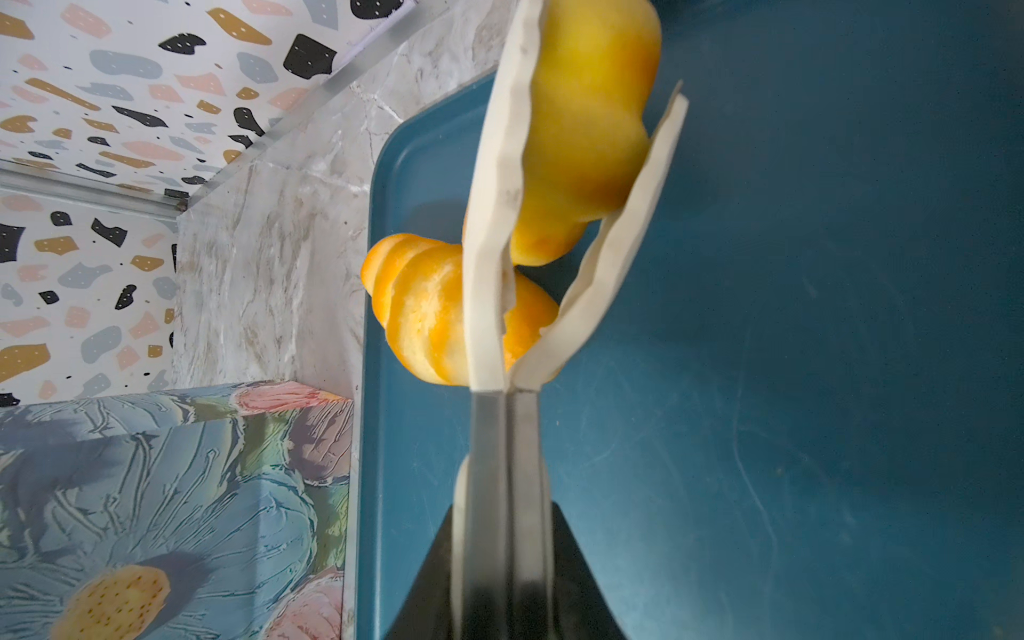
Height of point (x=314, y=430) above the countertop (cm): 2.6
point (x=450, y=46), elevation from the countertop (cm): 0.0
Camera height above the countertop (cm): 14.0
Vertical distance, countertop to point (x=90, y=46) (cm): 12.2
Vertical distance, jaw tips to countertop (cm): 6.4
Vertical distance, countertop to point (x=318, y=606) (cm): 1.7
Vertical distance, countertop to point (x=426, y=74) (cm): 0.0
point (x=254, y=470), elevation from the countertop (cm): 6.0
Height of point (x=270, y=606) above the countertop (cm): 4.7
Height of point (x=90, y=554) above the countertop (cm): 12.3
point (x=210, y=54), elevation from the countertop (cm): 5.7
